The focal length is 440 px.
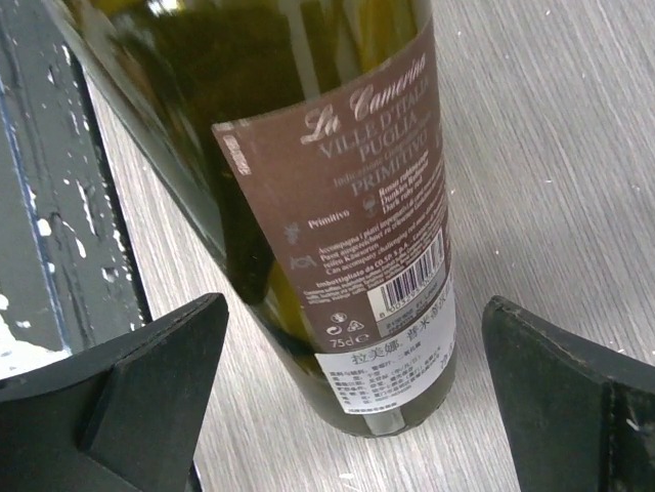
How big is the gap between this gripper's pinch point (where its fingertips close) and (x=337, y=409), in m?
0.037

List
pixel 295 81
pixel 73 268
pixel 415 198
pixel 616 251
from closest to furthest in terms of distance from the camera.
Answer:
pixel 295 81, pixel 415 198, pixel 616 251, pixel 73 268

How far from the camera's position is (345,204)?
9.2 cm

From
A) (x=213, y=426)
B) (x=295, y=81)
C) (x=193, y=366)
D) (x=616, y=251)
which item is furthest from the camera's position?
(x=213, y=426)

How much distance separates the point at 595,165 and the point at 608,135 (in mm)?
19

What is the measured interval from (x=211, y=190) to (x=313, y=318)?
43 millimetres

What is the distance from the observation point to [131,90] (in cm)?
8.0

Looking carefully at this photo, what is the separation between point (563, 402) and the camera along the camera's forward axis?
8.8 centimetres

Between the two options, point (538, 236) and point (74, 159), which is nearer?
point (538, 236)

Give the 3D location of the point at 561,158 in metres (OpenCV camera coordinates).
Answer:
(0.138, -0.052, 0.252)

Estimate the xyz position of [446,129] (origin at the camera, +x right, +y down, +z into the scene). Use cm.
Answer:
(7.4, -7.1, 26.8)

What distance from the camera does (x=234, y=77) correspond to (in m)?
0.074

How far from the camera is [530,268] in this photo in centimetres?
25.2

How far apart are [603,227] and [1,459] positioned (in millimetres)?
276

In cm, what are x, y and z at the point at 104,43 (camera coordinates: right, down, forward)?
(-3.6, -3.3, 7.5)

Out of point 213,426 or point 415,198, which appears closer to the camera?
point 415,198

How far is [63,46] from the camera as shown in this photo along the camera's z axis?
335mm

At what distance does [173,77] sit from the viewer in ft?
0.246

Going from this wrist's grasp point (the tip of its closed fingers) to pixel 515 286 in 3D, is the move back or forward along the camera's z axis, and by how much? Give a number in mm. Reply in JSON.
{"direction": "forward", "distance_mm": 105}

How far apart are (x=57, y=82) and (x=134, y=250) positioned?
13.9 cm

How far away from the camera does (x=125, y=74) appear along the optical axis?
78 millimetres

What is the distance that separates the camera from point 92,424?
0.262ft

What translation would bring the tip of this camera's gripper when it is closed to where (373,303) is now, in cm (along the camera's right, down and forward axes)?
(0.4, -0.5, -3.5)

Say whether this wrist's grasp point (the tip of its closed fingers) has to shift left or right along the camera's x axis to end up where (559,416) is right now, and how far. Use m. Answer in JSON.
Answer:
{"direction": "right", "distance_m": 0.041}

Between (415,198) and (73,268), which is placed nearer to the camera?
(415,198)

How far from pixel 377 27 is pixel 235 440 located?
27.6 centimetres
